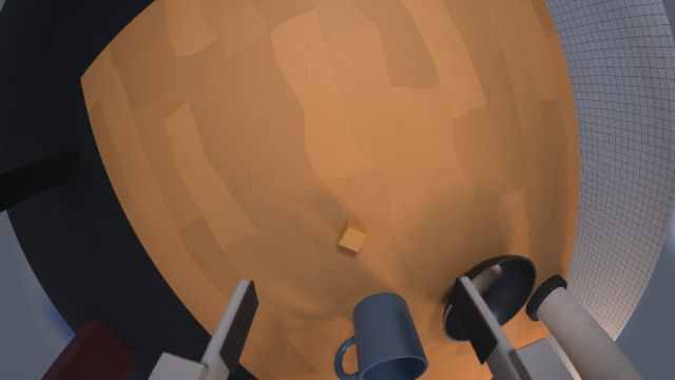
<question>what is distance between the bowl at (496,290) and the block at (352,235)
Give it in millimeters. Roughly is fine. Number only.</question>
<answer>228</answer>
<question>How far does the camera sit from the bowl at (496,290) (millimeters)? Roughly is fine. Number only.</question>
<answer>257</answer>
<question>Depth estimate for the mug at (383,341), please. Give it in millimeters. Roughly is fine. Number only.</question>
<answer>187</answer>
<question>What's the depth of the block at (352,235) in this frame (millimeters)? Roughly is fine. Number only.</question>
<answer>206</answer>
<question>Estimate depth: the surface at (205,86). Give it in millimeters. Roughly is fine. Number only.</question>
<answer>181</answer>
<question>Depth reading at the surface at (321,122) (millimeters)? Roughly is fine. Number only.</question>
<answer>196</answer>
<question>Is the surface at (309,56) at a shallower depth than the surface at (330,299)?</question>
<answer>yes</answer>
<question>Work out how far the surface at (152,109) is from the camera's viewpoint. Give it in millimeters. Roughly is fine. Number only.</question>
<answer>183</answer>
